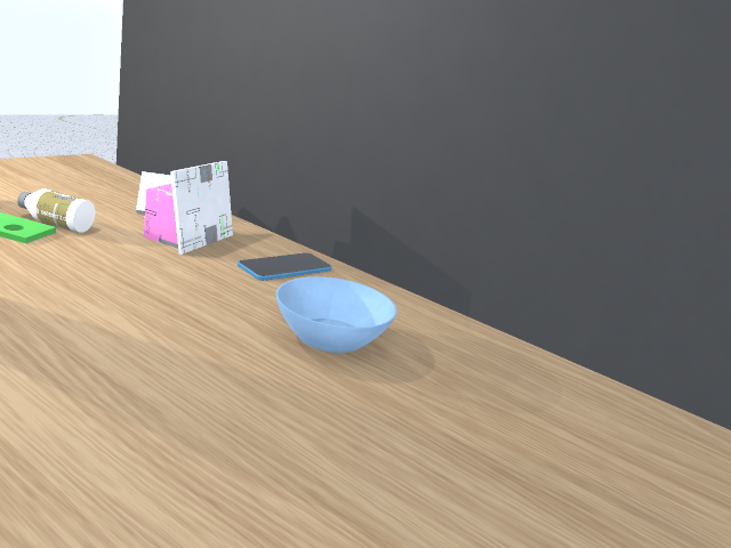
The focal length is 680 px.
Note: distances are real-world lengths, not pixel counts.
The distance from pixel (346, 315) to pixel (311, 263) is 22.5 centimeters.
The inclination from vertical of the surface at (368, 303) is 30°.
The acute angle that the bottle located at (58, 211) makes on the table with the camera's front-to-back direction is 76°.
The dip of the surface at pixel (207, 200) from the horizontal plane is 78°.
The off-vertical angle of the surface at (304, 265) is 88°.
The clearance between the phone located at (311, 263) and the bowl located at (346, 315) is 13.1 centimeters.
